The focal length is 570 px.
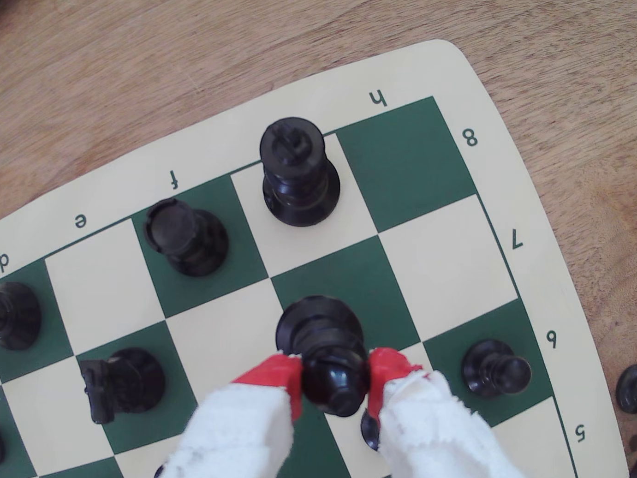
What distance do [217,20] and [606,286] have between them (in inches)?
6.72

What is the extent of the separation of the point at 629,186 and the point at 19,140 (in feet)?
0.760

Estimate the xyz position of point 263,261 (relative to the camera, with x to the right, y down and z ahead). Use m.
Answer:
(-0.017, 0.007, 0.179)

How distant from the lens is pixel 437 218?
18.0cm

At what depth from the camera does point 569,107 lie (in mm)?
187

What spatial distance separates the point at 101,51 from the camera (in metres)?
0.193

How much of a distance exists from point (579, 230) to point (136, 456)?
17.0 cm

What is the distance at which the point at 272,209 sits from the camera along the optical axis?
177 millimetres

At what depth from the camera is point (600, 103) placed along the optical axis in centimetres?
18.7

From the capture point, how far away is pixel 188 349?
0.574 feet

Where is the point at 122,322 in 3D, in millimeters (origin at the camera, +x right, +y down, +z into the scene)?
(-64, 27, 177)

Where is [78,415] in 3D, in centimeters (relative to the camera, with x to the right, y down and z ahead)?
(-8.2, 6.0, 17.2)

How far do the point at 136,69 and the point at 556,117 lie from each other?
15.4cm

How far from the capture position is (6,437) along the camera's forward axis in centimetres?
17.0

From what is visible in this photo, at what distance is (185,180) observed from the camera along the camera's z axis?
0.601 feet

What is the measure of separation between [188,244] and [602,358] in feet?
0.468

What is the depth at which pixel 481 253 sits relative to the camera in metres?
0.179
